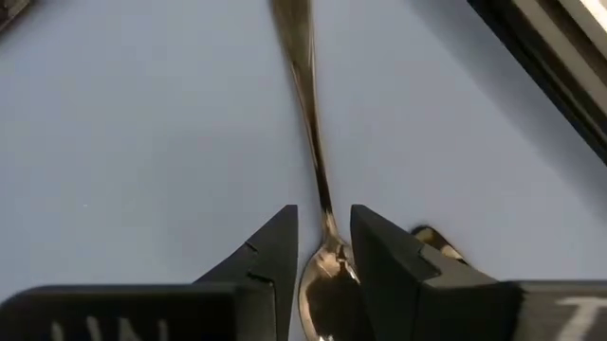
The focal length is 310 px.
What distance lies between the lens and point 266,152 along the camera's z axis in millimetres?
144

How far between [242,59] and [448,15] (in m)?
0.096

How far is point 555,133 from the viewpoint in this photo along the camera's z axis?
0.476 feet

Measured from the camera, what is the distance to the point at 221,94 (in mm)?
141

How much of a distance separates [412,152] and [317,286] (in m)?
0.077

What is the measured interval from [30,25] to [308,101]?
5.04 inches

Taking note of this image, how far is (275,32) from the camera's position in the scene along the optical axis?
13.9cm

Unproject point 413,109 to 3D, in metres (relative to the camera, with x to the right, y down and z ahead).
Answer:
(0.052, -0.029, 0.143)

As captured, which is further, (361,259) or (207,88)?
(207,88)

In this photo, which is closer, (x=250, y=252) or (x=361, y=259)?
(x=250, y=252)

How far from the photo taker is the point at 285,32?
0.139 meters

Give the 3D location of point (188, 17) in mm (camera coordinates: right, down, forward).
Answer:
(-51, -69, 137)

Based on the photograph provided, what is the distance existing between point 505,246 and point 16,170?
236 mm

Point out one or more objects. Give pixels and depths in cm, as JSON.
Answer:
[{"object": "dark spoon", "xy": [314, 142], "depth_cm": 14.4}]

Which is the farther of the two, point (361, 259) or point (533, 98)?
point (533, 98)

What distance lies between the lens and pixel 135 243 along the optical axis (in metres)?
0.147

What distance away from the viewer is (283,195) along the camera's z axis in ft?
0.478

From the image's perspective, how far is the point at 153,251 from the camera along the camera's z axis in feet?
0.482
